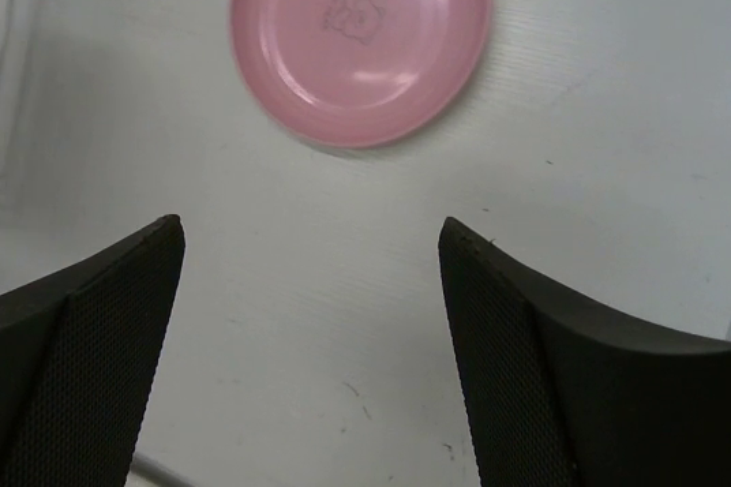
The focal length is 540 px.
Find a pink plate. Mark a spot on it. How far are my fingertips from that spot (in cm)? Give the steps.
Where the fingertips would meet: at (310, 227), depth ≈ 14.9 cm
Pink plate: at (362, 8), depth ≈ 41.7 cm
Forward = object depth - fingertip depth = 41.7 - 14.9 = 26.8 cm
Right of the fingertips ≈ 2.9 cm
Down from the fingertips ≈ -14.1 cm
Total distance = √(forward² + right² + down²) = √(26.8² + 2.9² + (-14.1)²) = 30.4 cm
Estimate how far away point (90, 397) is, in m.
0.091
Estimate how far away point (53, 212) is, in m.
0.510
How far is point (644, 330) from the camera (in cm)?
7.4
